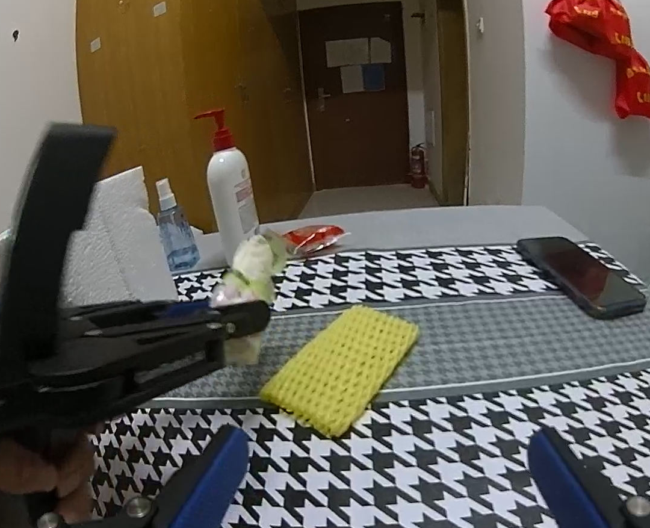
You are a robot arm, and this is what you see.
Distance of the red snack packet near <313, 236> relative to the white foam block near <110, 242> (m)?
~0.249 m.

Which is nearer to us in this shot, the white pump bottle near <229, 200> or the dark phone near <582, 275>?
The dark phone.

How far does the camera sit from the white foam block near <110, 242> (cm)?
~26.7 cm.

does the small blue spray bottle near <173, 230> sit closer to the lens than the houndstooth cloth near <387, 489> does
No.

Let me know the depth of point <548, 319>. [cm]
~27.2 cm.

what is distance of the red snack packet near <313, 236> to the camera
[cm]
~45.5 cm.

